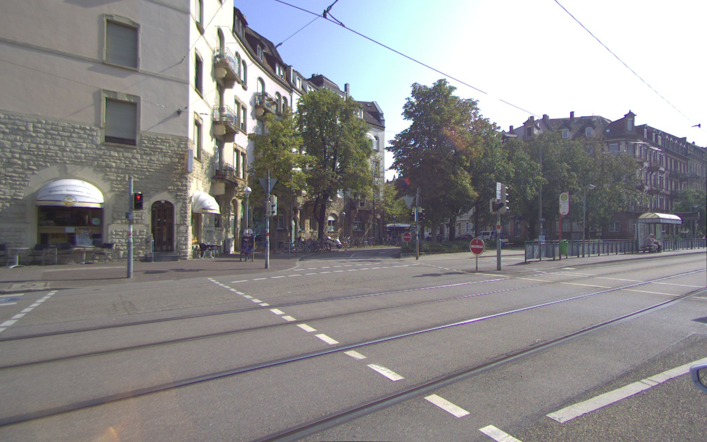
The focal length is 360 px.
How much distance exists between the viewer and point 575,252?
2102 cm

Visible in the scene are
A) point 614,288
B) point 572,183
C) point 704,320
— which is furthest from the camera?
point 572,183

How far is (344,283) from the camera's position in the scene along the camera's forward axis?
33.6 ft

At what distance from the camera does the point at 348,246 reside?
36.5m

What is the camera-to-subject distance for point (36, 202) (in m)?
14.9

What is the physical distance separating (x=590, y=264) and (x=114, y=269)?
19.5 m

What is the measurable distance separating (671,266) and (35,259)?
2616 cm

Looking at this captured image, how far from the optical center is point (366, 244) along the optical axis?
133 feet

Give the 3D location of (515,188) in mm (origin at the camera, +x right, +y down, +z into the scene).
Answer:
(15145, -3252, 34394)

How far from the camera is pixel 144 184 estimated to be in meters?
17.0

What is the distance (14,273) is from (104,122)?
293 inches

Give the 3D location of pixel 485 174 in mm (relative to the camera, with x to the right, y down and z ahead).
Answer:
(11680, -4263, 32726)

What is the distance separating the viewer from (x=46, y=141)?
48.9 ft

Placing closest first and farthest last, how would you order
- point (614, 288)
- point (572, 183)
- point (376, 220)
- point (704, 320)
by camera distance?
point (704, 320) < point (614, 288) < point (572, 183) < point (376, 220)

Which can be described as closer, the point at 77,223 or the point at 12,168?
the point at 12,168

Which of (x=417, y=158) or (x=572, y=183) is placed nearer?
(x=417, y=158)

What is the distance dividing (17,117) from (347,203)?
111 feet

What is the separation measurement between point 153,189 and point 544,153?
1503 inches

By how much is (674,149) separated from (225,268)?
289 feet

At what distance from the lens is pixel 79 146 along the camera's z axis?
615 inches

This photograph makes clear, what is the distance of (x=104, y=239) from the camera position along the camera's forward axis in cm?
1605

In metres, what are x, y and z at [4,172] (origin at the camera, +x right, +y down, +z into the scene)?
(-13.73, -1.93, 14.15)
